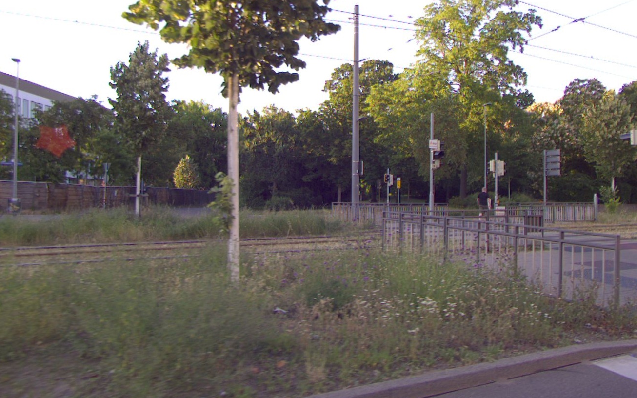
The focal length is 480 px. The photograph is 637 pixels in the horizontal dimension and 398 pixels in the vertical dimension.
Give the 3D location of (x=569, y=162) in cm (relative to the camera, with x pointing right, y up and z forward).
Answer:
(2804, 390, 5387)

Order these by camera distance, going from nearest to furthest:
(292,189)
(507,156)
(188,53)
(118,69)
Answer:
(188,53)
(118,69)
(507,156)
(292,189)

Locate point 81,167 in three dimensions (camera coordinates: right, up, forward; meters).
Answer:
(-21.44, 2.75, 42.96)

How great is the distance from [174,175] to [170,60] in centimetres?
6626

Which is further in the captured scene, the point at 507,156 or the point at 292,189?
the point at 292,189

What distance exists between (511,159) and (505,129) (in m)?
5.51

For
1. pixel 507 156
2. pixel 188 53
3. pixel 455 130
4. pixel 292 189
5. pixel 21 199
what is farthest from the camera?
pixel 292 189

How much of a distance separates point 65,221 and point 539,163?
1577 inches

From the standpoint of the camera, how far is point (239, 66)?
5315mm

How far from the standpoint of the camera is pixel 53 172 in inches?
1347

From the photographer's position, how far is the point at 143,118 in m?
16.1

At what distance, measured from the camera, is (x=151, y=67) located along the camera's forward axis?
53.0ft

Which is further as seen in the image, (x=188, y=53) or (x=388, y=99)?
(x=388, y=99)

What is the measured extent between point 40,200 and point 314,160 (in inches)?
865

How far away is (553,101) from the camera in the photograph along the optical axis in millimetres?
46819

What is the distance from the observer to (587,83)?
44.1m

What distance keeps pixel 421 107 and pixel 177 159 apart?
3897 cm

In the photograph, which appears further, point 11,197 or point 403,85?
point 403,85

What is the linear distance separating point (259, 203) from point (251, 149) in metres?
5.54

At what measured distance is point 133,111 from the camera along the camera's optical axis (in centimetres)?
1581

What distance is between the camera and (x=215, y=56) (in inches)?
193

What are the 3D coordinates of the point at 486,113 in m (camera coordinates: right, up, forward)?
(14.18, 6.97, 40.64)

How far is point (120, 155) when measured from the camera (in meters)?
44.7
